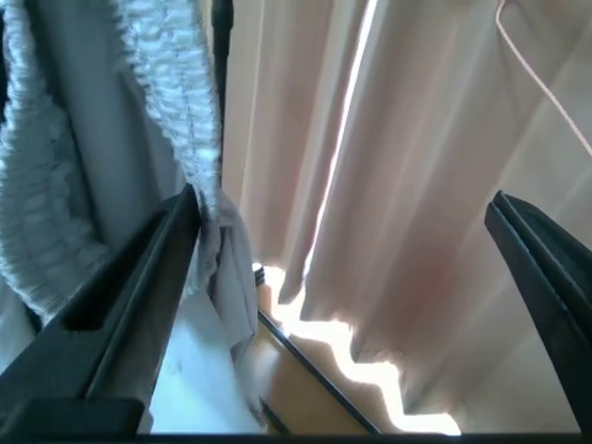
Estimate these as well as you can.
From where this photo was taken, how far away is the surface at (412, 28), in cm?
around 55.0 cm
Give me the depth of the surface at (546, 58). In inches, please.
around 18.8 in
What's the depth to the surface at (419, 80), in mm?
around 585 mm
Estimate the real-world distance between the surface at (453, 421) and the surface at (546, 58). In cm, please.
around 86.6 cm
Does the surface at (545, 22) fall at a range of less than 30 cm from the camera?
no
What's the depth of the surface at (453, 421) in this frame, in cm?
around 97.7 cm
